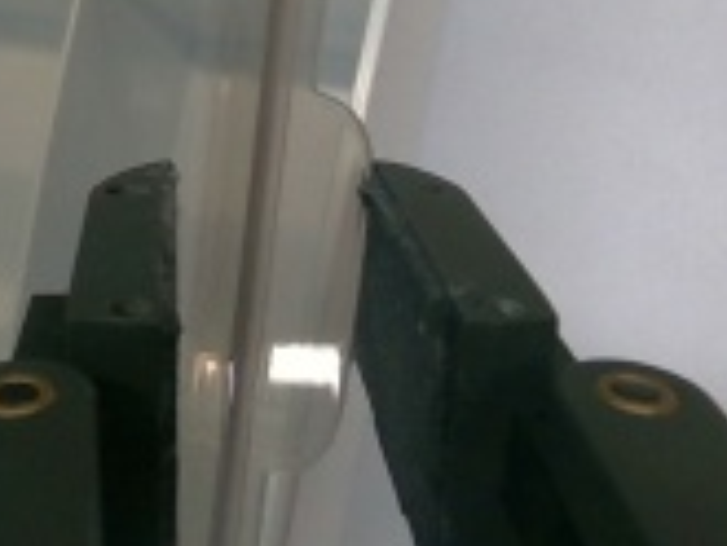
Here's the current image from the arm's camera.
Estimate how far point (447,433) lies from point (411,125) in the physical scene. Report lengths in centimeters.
11.9 cm
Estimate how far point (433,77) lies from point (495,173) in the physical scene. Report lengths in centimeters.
2.5 cm
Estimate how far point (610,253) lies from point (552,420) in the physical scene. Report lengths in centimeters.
13.3 cm
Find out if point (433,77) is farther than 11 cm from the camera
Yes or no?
yes
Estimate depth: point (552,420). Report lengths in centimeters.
7.5 cm
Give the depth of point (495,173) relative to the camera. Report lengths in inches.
8.2 in
